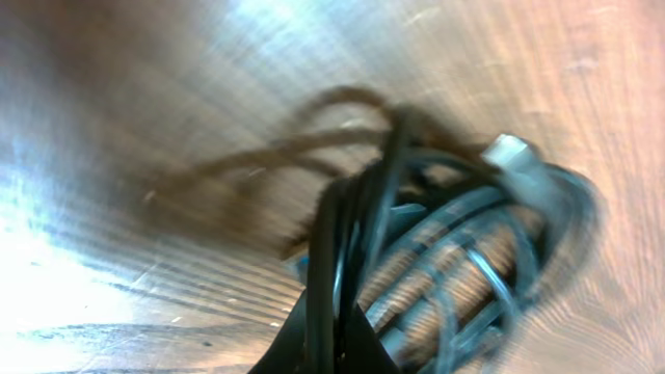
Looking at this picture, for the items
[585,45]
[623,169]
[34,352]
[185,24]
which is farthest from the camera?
[623,169]

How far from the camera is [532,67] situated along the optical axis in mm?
104

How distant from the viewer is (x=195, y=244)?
8.6 centimetres

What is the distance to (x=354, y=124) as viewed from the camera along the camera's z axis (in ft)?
0.289

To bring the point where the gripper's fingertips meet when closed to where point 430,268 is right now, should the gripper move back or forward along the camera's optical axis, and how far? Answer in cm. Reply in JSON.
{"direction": "forward", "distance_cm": 3.4}

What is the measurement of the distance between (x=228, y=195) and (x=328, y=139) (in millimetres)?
29

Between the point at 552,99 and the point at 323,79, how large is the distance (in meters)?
0.086

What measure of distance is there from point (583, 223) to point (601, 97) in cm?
7.5

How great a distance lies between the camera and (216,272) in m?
0.094

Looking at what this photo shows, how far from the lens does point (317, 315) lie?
76mm

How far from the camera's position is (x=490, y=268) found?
149 millimetres

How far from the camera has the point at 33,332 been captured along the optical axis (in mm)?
80

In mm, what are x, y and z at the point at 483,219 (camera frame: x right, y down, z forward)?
(55, 12, 124)

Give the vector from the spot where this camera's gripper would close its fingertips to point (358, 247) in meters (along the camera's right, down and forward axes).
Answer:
(0.008, -0.017, 0.000)

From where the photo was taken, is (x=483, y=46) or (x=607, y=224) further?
(x=607, y=224)

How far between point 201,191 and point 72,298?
40 millimetres

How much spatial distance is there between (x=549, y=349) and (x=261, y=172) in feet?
0.923

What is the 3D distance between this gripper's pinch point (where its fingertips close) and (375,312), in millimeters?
39

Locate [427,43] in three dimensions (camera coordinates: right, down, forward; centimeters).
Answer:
(2.4, -3.6, 8.5)

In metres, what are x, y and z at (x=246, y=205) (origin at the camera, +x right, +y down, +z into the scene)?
(-0.022, 0.005, 0.087)

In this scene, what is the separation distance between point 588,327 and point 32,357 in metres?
0.343

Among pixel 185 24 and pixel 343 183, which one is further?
pixel 343 183

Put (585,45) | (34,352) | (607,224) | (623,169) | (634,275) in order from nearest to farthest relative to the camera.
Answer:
(34,352) < (585,45) < (623,169) < (607,224) < (634,275)

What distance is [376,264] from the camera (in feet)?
0.350

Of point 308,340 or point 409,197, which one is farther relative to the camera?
point 409,197

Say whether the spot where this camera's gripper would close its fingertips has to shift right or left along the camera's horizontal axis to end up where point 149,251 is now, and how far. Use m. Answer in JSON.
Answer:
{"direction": "left", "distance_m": 0.044}

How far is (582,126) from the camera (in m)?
0.130
